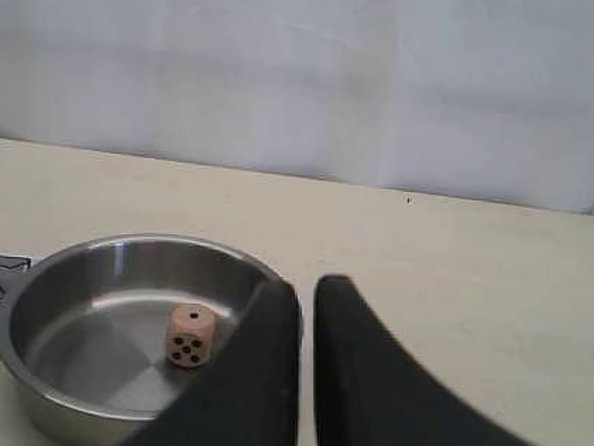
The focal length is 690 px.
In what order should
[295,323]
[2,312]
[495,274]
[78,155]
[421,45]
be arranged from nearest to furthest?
[295,323] → [2,312] → [495,274] → [421,45] → [78,155]

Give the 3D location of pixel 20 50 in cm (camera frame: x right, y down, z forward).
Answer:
(-26.9, -16.8, 66.1)

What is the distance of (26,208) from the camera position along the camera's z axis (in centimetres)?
59.6

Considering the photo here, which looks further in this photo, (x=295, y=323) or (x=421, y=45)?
(x=421, y=45)

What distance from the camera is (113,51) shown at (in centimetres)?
66.1

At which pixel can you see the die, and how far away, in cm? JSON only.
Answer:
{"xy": [191, 333], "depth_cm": 43.1}

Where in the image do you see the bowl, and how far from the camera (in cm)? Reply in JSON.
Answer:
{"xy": [67, 414], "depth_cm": 34.7}

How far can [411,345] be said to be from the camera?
0.501 m

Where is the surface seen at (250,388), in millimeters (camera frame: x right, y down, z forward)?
(-5, 19, 81)

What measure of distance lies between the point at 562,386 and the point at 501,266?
0.500 feet

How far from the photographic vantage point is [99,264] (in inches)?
18.96

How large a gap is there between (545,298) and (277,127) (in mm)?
296

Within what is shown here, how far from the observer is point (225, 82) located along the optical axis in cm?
67.5

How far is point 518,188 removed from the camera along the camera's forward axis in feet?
2.392

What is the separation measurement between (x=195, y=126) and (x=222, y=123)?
0.091ft

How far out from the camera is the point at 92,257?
47.7 centimetres

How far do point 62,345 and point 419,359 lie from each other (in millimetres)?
236

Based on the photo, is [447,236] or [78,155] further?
[78,155]

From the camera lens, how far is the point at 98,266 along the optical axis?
0.481 meters
